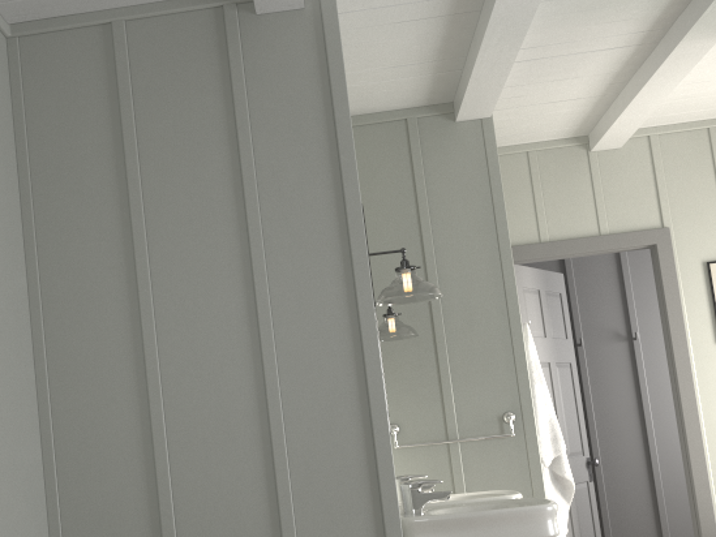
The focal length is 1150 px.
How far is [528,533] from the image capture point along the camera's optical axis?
3963 millimetres

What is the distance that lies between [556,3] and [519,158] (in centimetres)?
222

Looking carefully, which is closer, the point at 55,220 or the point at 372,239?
the point at 55,220

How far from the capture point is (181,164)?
3.98 m

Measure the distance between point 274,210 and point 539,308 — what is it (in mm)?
3389

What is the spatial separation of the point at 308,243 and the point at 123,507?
110 cm

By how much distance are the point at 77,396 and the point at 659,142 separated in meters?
4.17

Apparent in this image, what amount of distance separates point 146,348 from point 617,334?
4.82 meters

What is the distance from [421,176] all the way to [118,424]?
2.44 m

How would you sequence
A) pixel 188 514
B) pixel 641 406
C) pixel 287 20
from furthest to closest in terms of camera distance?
pixel 641 406 > pixel 287 20 > pixel 188 514

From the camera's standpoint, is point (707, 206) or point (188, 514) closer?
point (188, 514)

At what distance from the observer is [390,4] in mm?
4437

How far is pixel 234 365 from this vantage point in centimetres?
388

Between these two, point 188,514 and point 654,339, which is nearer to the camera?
point 188,514

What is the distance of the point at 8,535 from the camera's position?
3322 mm

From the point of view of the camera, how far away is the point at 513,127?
647 cm

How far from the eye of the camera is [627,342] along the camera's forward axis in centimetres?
802

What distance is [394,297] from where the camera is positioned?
3.93 meters

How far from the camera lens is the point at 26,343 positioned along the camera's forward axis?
12.5 feet

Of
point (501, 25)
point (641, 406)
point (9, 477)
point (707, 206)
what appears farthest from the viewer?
point (641, 406)

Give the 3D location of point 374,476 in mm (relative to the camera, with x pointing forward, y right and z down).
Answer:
(3827, 54, 687)

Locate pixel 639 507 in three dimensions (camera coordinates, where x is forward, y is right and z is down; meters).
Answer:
(7.86, 1.83, 1.58)

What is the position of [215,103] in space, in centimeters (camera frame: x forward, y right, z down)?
(402, -49, -58)
